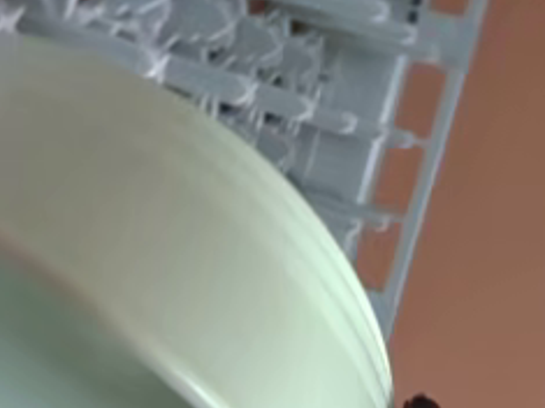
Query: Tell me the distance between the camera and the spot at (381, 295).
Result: Somewhere near 50.1 cm.
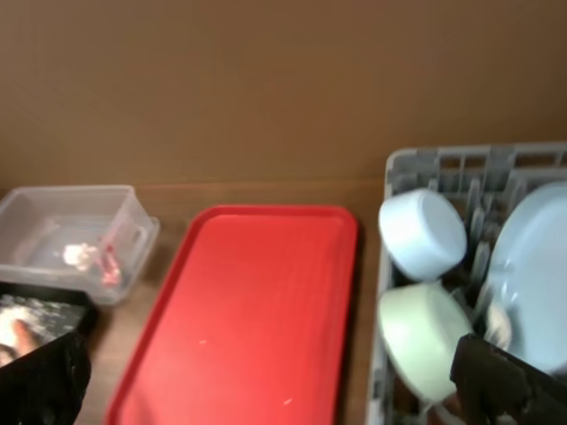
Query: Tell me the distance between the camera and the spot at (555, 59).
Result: Somewhere near 47.9 cm.
